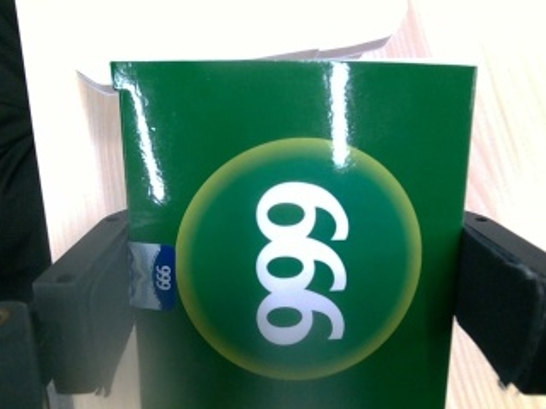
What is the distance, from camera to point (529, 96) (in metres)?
0.34

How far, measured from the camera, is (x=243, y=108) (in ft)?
0.25

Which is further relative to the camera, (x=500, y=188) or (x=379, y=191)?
(x=500, y=188)

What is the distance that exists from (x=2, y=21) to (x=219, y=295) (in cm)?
45.4

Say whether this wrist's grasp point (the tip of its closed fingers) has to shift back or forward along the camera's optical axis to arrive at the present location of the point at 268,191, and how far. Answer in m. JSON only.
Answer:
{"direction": "back", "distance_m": 0.034}

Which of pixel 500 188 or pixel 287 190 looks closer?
pixel 287 190

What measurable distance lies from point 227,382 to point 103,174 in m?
0.26

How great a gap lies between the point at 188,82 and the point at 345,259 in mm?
50

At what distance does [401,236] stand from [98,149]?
28.2 cm

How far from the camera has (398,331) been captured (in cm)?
8.6

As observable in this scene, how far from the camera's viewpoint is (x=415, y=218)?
0.08 m

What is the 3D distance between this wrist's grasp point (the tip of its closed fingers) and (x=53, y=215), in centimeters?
25.2

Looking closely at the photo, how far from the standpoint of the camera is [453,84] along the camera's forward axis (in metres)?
0.08

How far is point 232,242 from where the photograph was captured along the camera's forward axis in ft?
0.26

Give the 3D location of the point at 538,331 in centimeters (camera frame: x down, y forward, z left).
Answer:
(2.2, 6.5, -4.6)

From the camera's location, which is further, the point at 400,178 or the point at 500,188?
the point at 500,188

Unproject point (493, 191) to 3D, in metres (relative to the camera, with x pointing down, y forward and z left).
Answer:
(-0.011, 0.327, -0.191)

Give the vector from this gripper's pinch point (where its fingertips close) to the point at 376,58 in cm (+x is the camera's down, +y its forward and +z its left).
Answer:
(-13.7, 22.1, -8.7)

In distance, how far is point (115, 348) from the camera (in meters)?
0.08

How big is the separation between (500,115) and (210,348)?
352mm

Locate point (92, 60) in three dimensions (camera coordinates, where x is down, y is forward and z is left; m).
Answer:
(-0.073, 0.183, 0.091)

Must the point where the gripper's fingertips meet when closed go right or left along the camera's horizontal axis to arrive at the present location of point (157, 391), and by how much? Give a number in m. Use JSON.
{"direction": "left", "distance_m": 0.032}

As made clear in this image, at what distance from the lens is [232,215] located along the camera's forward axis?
0.08m

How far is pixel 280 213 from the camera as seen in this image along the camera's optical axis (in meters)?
0.08
